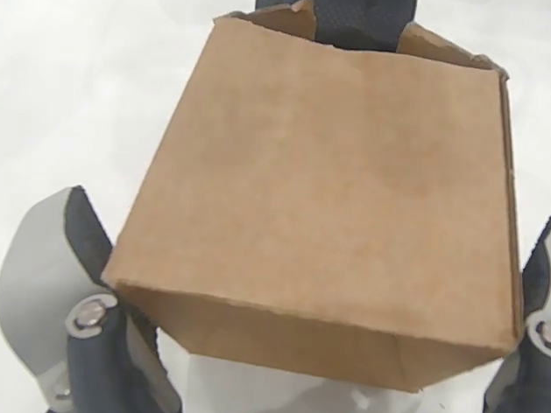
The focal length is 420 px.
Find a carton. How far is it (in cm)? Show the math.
Pixel: (356, 136)
Edges: (147, 170), (516, 246)
Apparent span = √((516 − 147)² + (246 − 170)²) = 377 px
Real span ≈ 8.1 cm
Distance from the camera = focal length × real span ÷ apparent span = 420 × 8.1 ÷ 377 = 9.0 cm
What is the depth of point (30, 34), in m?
0.220
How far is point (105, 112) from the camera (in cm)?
19.7
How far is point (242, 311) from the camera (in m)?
0.080
